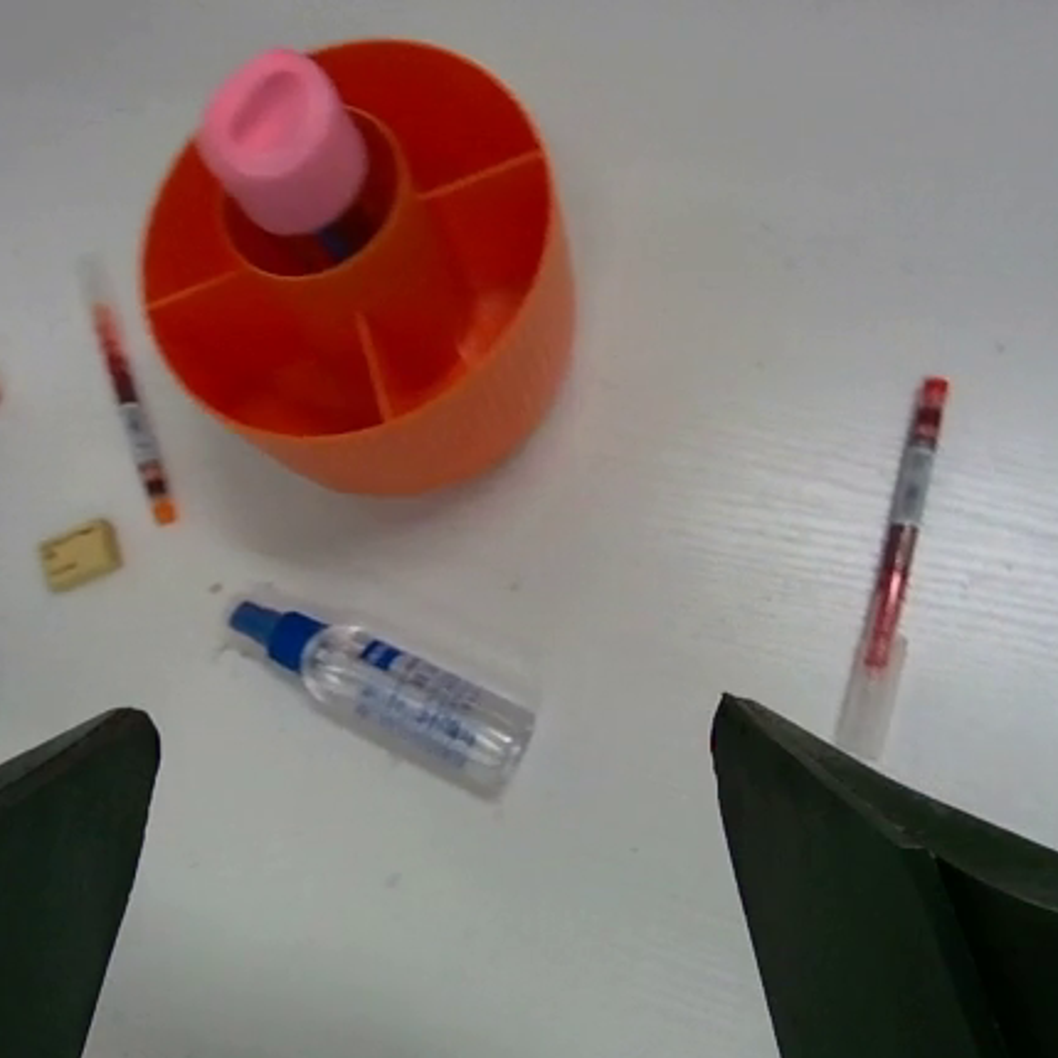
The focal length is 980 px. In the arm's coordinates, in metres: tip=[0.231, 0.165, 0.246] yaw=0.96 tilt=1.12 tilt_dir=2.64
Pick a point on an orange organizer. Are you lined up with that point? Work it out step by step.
Orange organizer: at (388, 371)
Going straight down, the gripper lands at: (593, 785)
Gap right in the image ≈ -0.057 m
Gap up in the image ≈ 0.141 m
Image right, in the arm's axes = (cos(yaw), sin(yaw)) = (cos(0.96), sin(0.96)) = (0.574, 0.819)
Image up, in the arm's axes = (-sin(yaw), cos(yaw)) = (-0.819, 0.574)
Move = gap right × image right + gap up × image up = -0.057 × (0.574, 0.819) + 0.141 × (-0.819, 0.574) = (-0.148, 0.034) m
New position = tip + move = (0.231, 0.165) + (-0.148, 0.034) = (0.083, 0.199) m
Length of the move = √((-0.148)² + 0.034²) = 0.152 m
Lined up (within 0.02 m)? 0.152 ≥ 0.02, so no
